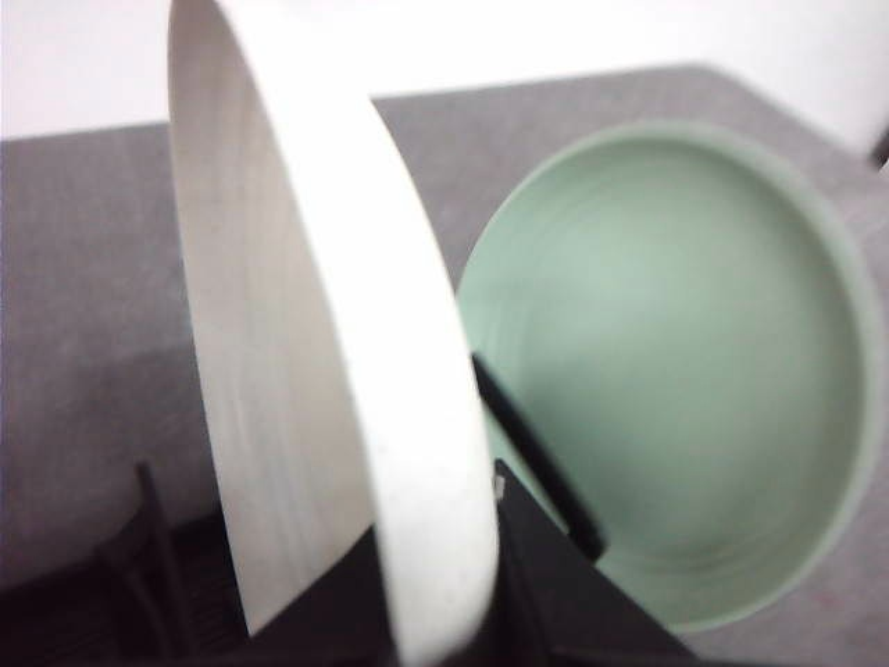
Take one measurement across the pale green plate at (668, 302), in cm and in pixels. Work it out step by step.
Real size: about 18.5 cm
Opposite edges: (574, 145), (814, 560)
Size in the image = sqrt((814 - 574)^2 + (560 - 145)^2) = 479 px
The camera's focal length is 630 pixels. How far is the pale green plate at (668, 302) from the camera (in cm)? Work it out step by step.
Depth = focal length * real size / size in the image = 630 * 18.5 / 479 = 24.3 cm
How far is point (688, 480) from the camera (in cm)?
25.8
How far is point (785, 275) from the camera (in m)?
0.229
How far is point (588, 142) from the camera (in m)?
0.276
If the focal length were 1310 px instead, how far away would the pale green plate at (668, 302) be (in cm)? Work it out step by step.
Depth = focal length * real size / size in the image = 1310 * 18.5 / 479 = 50.6 cm
